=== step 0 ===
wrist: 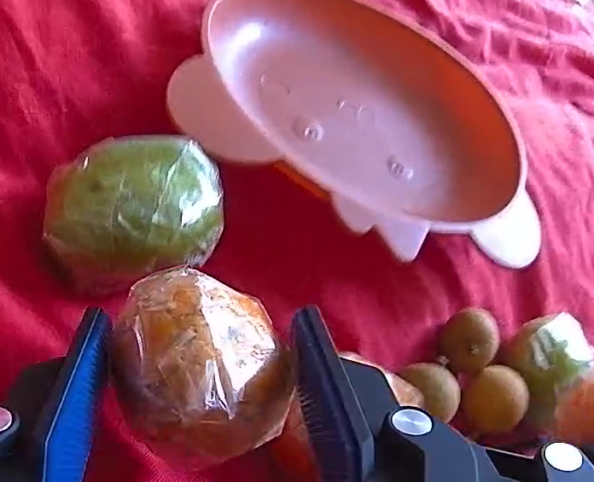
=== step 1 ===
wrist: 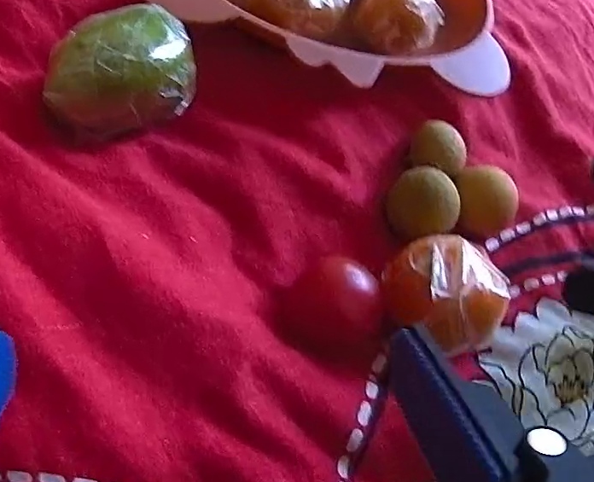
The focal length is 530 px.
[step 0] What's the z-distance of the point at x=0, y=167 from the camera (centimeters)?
14.7cm
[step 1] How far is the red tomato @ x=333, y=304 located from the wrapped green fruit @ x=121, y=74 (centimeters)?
9.6cm
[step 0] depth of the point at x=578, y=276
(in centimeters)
24.3cm
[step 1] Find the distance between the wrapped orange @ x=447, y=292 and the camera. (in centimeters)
14.7cm
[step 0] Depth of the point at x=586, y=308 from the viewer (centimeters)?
23.7cm
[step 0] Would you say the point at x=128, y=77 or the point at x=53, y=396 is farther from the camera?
The point at x=128, y=77
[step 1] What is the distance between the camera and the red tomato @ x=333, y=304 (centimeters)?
15.2cm
